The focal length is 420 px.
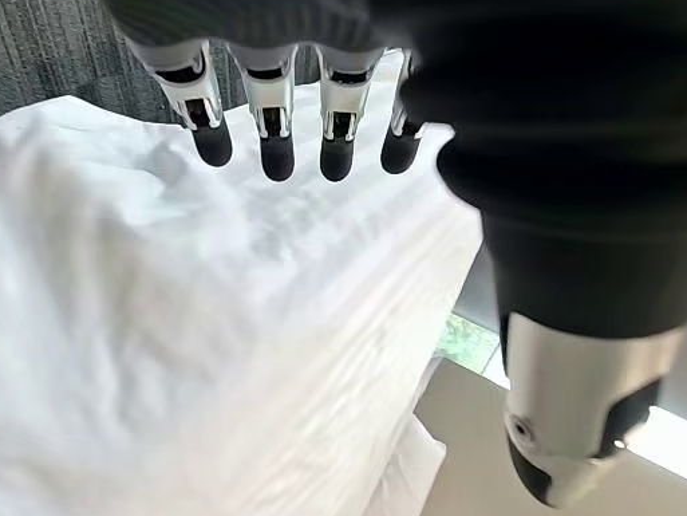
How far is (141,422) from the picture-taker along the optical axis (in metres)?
0.229

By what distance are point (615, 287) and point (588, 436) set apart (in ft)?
0.098

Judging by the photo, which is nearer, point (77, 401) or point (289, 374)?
point (77, 401)

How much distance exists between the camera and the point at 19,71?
1.625 feet

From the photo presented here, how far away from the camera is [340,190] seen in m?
0.366

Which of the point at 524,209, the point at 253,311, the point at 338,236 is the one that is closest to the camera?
the point at 524,209

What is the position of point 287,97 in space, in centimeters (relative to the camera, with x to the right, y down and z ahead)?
(-2.0, -5.7, 14.8)

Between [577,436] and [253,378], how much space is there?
8.53 inches

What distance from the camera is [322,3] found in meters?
0.069

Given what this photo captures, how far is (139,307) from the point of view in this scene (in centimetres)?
24.8

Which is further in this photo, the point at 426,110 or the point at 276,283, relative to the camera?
the point at 276,283

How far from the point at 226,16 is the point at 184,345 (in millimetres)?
211

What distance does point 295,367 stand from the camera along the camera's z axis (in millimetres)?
287

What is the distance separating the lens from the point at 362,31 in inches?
3.09

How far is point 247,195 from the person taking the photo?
0.323m

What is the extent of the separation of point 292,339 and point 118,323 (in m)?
0.105

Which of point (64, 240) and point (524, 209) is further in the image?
point (64, 240)

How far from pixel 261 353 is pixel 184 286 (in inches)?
2.51

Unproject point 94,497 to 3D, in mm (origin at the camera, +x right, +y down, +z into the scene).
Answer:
(-130, 125, 215)

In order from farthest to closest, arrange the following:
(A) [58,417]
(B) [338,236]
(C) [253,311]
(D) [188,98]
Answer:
(B) [338,236]
(C) [253,311]
(A) [58,417]
(D) [188,98]

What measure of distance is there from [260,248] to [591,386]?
0.809 ft

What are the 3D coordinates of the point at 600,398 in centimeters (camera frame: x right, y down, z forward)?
(3.9, 2.2, 6.5)

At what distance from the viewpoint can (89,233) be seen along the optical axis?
0.248m
